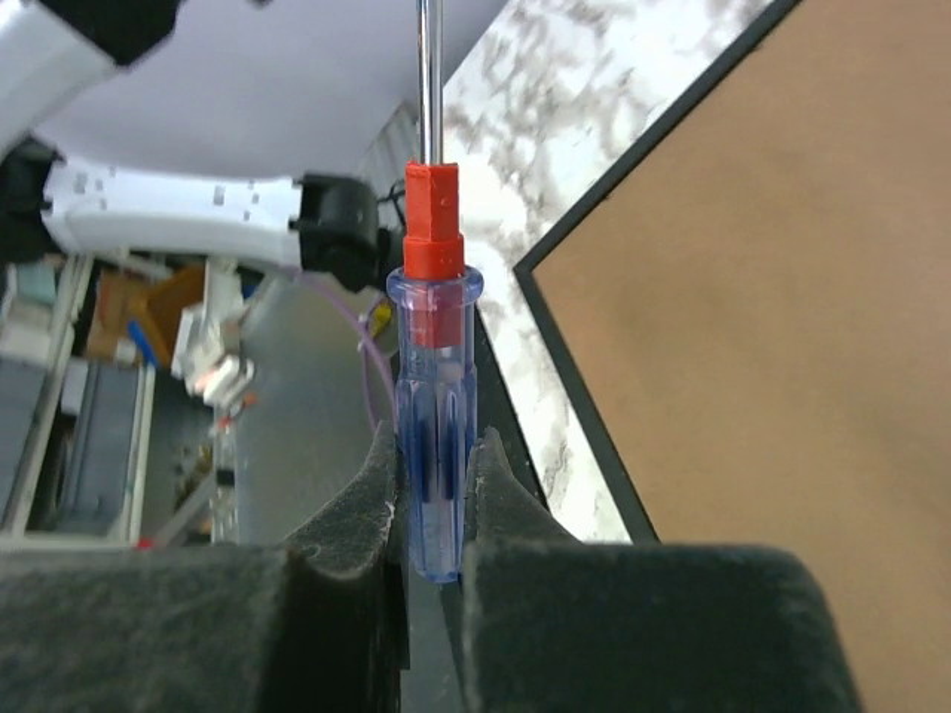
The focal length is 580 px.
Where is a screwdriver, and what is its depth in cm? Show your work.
Pixel: (434, 290)
Opposite edges: (388, 291), (480, 291)
Span in pixels = 480 − 388 = 92 px
True span ≈ 1.9 cm
Depth = focal length × true span ÷ span in pixels = 580 × 1.9 ÷ 92 = 12.0 cm
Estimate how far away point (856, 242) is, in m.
0.298
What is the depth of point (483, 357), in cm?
51.2
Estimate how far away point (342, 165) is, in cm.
81.4
